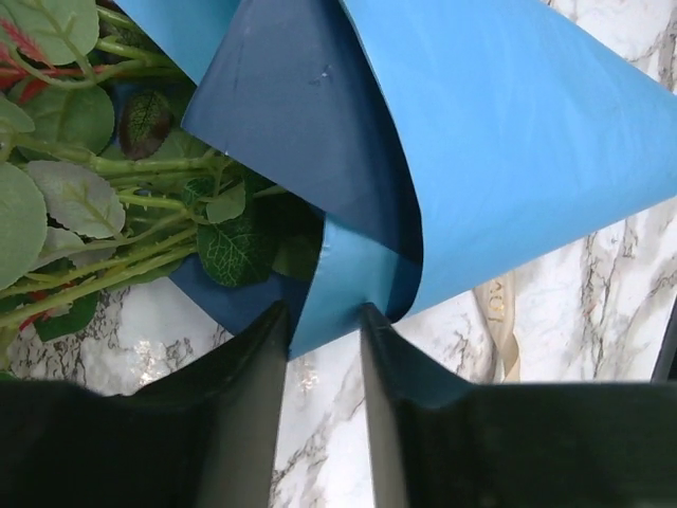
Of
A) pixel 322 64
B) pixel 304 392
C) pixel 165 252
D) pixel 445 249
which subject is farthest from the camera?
pixel 304 392

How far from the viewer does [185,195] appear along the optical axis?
0.446 feet

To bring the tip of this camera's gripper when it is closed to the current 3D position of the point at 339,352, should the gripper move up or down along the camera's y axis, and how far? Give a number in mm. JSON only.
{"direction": "down", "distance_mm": 31}

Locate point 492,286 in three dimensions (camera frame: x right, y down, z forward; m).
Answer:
(0.092, 0.016, 0.250)

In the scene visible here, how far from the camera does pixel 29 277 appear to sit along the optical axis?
0.134 m

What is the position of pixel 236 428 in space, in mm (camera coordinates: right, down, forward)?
(-19, 30, 74)

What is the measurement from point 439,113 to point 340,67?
0.029 meters

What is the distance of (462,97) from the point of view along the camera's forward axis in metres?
0.115

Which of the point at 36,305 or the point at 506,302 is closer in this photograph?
the point at 36,305

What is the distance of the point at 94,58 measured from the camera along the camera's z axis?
0.140 m

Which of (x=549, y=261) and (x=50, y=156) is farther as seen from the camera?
(x=549, y=261)

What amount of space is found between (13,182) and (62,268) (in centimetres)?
3.9

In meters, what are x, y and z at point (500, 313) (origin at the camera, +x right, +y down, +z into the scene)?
(0.100, 0.034, 0.258)

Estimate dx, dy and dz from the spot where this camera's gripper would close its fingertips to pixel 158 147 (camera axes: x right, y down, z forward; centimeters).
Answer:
(-6.4, -6.2, 1.0)

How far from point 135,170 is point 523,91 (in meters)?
0.126

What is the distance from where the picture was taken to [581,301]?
282 millimetres

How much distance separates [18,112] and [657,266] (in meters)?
0.382

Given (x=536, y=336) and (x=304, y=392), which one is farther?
(x=536, y=336)

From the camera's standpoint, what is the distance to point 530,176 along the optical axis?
133 mm

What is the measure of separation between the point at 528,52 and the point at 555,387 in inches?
5.34

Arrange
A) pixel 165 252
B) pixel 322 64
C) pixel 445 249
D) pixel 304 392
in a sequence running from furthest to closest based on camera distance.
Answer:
pixel 304 392 > pixel 165 252 > pixel 445 249 > pixel 322 64

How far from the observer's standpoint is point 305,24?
0.097 meters

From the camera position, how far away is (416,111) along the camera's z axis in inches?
4.13

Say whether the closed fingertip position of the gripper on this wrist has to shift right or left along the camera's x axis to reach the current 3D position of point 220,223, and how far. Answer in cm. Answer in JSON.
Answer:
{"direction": "left", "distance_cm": 3.4}

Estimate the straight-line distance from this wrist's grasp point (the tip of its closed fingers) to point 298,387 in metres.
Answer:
0.085

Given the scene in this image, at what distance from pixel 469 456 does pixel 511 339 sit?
251mm

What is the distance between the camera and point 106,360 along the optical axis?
18.1 cm
